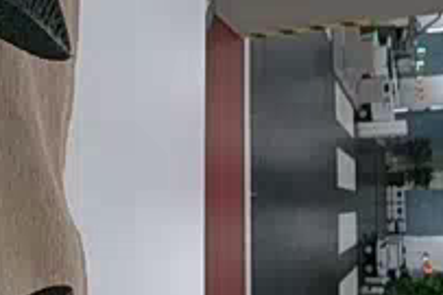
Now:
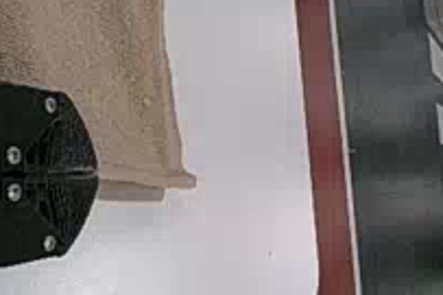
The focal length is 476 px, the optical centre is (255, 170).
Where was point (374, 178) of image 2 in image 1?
[274, 213]
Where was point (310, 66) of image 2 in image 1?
[221, 108]
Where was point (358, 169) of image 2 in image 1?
[259, 205]
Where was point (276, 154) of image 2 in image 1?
[170, 286]
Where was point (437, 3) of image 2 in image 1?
[345, 55]
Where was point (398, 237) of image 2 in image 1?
[291, 276]
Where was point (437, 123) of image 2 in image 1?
[336, 166]
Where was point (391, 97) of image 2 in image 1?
[296, 140]
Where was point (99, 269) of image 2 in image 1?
out of view
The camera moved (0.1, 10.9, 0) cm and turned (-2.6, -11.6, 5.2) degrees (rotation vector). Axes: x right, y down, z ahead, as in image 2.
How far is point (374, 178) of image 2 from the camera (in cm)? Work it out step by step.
Match in image 1: (274, 213)
Lens distortion: small
Without the rotation = (274, 213) rotated by (2.6, 11.6, -5.2) degrees = (375, 186)
Shift in y = 186 − 178 = 8 px, too small to triangulate
Depth ≈ 360.9 cm
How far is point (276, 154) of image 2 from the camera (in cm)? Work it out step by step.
Match in image 1: (170, 286)
Lens distortion: small
Without the rotation = (170, 286) rotated by (2.6, 11.6, -5.2) degrees = (277, 265)
Shift in y = 265 − 154 = 111 px
Pixels from centre = 265 − 170 = 95 px
Depth = (focal length × move down − pixels from centre × move ahead) ÷ shift = (476 × 10.9 − 95 × 0) ÷ 111 = (5188.4 − 0) ÷ 111 = 5188.4 ÷ 111 = 46.7 cm
